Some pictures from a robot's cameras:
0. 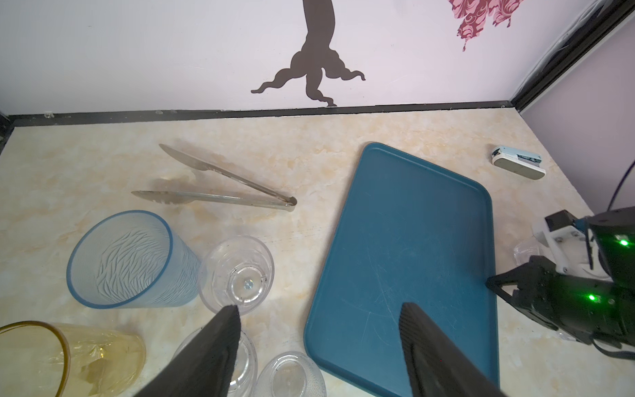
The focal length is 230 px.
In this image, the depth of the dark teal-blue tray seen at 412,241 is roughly three hundred ninety-nine millimetres.
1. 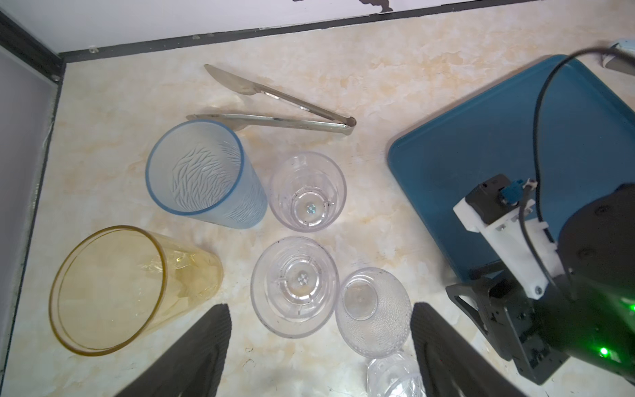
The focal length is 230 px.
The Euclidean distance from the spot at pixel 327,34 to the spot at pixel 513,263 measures four hundred sixteen millimetres.
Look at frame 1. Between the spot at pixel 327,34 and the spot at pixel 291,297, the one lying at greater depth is the spot at pixel 327,34.
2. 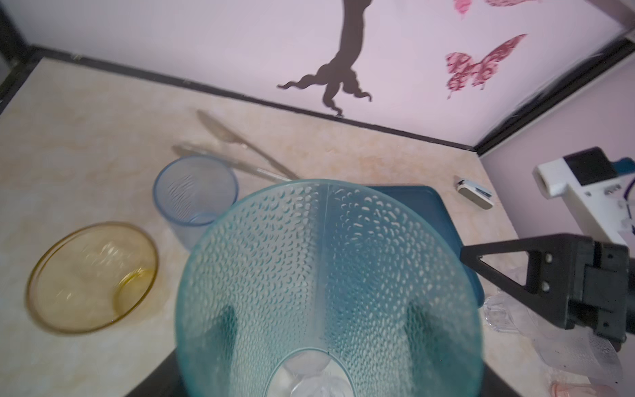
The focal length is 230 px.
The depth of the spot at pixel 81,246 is two hundred two millimetres.
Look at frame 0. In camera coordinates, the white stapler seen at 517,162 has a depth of four hundred eighty-eight millimetres.
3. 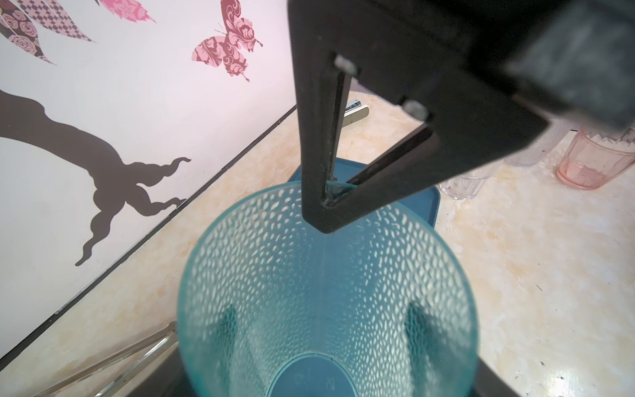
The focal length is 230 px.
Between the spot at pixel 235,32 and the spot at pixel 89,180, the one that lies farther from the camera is the spot at pixel 235,32.
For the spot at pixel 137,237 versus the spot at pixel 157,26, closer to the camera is the spot at pixel 157,26.
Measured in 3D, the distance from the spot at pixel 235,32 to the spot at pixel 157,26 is one hundred sixty-four millimetres.
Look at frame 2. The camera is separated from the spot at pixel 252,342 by seventy-five millimetres.
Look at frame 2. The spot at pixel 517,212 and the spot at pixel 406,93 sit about five hundred eighteen millimetres from each other.
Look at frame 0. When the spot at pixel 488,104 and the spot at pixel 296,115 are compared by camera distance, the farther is the spot at pixel 488,104.
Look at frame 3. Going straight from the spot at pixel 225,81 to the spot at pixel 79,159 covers two hundred ninety-eight millimetres.
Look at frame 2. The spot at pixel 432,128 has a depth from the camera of seven hundred fifteen millimetres.
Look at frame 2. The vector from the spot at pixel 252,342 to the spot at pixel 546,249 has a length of two hundred thirty-two millimetres.
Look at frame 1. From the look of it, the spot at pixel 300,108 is three hundred sixty-two millimetres from the camera.
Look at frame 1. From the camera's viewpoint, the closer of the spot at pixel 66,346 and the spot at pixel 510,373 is the spot at pixel 66,346.
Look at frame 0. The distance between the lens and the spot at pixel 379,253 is three hundred eighty millimetres.
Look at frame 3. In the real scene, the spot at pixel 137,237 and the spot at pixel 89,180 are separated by one hundred twenty-nine millimetres, point to point.
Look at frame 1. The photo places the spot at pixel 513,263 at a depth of one hundred eighty-seven millimetres.
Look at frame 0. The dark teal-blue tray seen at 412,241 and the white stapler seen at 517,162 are three hundred thirteen millimetres apart.
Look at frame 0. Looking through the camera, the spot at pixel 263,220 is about three hundred eighty millimetres away.
